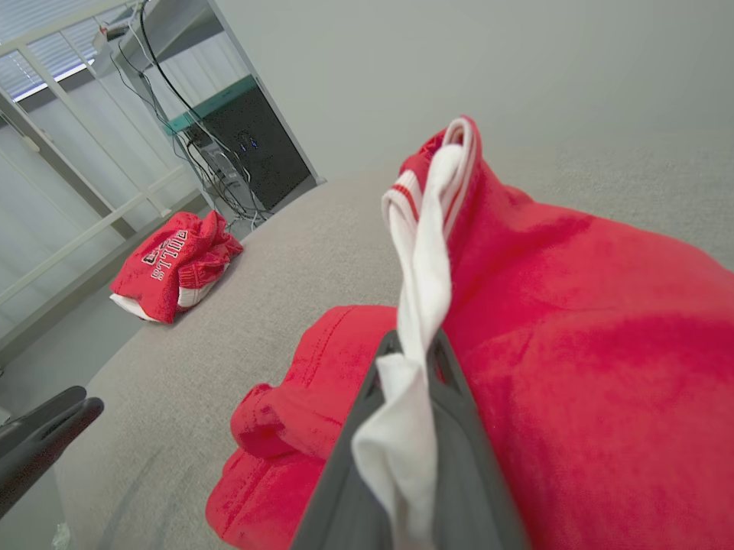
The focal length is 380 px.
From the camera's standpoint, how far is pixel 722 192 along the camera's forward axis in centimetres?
20.1

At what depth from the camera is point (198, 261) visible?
1.289ft

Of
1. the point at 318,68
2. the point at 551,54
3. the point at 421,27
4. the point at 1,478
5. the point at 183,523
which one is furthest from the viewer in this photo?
the point at 318,68

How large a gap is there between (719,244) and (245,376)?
11.25 inches

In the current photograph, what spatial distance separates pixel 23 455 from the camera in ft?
0.570

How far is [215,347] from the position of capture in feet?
1.022

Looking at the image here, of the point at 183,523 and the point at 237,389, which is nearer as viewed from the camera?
the point at 183,523

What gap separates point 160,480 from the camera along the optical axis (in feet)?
0.761

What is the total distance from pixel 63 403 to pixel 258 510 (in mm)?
123

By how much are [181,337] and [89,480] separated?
0.122m

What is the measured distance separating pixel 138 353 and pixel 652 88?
652 mm

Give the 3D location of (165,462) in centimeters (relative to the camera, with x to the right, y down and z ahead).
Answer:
(-12.2, 11.4, 24.2)

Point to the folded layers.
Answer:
[644,366]

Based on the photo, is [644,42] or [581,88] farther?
[581,88]

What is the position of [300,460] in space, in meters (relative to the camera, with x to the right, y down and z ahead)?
(-0.030, 0.083, 0.173)

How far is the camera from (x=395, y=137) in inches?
30.54

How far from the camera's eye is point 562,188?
0.272 metres

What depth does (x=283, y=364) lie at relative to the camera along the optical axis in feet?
0.820
